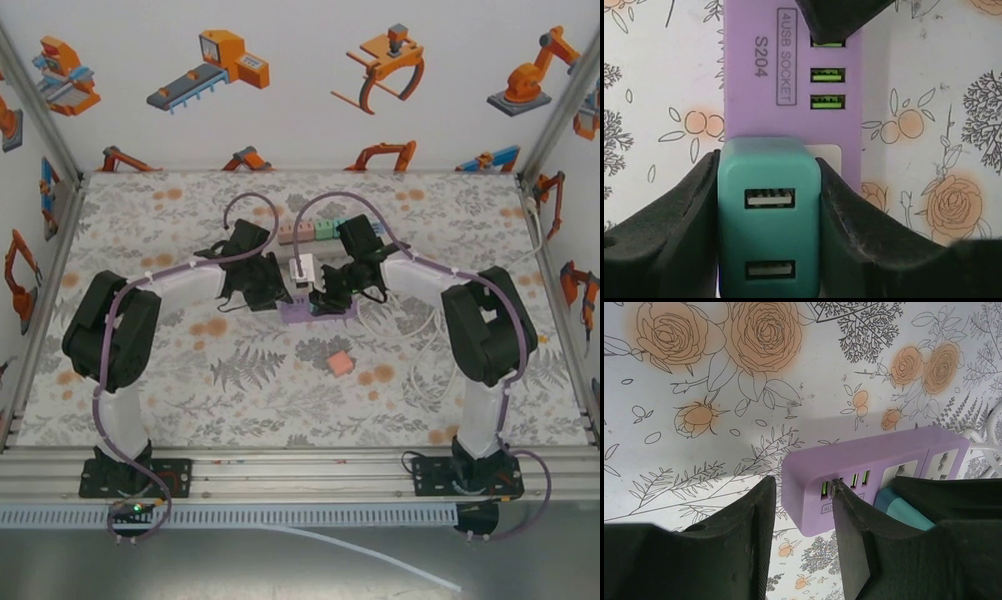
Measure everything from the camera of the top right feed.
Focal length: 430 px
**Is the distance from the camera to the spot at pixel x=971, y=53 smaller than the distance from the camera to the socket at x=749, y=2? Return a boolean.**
False

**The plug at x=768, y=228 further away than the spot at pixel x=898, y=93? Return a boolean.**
False

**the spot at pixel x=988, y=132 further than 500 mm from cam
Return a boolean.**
False

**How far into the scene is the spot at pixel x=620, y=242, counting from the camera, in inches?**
2.9 in or so.

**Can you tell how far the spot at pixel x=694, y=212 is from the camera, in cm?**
Its depth is about 9.4 cm.

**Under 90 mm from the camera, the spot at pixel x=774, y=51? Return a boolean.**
False

